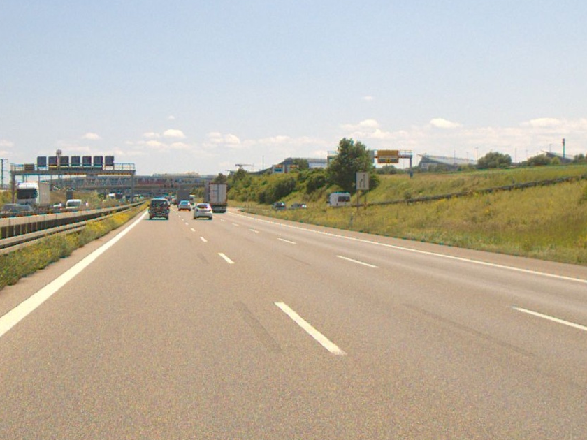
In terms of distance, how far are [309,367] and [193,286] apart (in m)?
10.2

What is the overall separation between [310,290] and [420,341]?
292 inches

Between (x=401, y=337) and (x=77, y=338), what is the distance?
3.78 metres

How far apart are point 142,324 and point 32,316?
1715mm

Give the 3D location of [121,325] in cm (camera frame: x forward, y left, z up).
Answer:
(1403, 215, -126)

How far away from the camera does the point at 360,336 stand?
526 inches

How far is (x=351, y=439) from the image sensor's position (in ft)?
24.6

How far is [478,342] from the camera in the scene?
13067 mm

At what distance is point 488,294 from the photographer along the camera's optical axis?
808 inches

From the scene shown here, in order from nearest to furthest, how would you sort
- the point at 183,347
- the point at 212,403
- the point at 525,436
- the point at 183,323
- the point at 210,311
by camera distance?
the point at 525,436 → the point at 212,403 → the point at 183,347 → the point at 183,323 → the point at 210,311

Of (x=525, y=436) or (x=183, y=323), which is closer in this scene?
(x=525, y=436)

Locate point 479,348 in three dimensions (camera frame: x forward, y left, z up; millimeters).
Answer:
(12377, -1983, -1322)

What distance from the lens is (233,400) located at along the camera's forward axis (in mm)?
8955

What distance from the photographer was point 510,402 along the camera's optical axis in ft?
29.6

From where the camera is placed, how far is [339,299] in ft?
61.1

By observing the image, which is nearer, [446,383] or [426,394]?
[426,394]

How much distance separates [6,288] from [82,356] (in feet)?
29.7

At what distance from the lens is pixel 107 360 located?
36.2 feet

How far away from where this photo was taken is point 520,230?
52.0 meters

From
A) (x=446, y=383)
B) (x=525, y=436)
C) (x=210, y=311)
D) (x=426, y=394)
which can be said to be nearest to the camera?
(x=525, y=436)

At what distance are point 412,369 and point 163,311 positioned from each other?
6.05 m

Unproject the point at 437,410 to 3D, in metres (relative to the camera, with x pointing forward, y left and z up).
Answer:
(8.69, -1.08, -1.37)

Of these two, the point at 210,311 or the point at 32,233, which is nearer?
the point at 210,311
